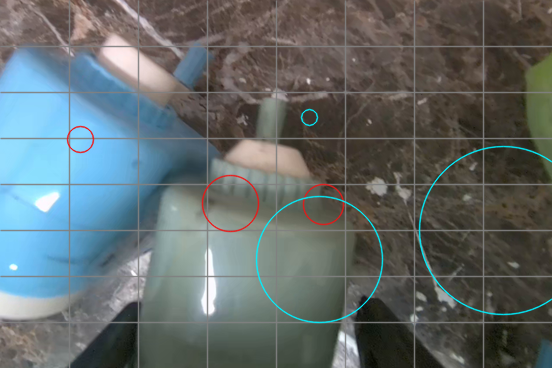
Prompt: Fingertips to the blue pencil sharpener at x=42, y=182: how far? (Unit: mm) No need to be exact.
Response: 72 mm

